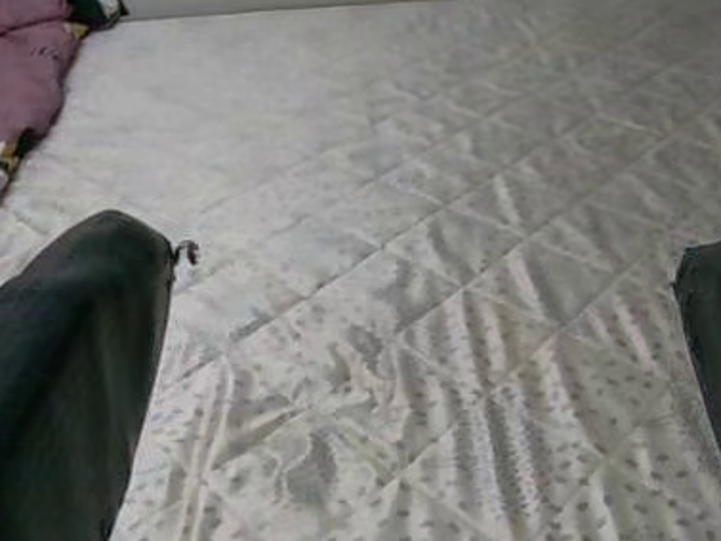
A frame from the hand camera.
Using depth, how far is the point at x=487, y=517 from the point at x=428, y=191? [m] Leave out the unit.

0.394

Using depth, how far is the point at x=319, y=282 from the point at x=638, y=309? [m] Leave out the unit.

0.275

Using depth, how far is the point at x=433, y=96 from the point at x=199, y=442? [m] Leave out the unit.

0.599

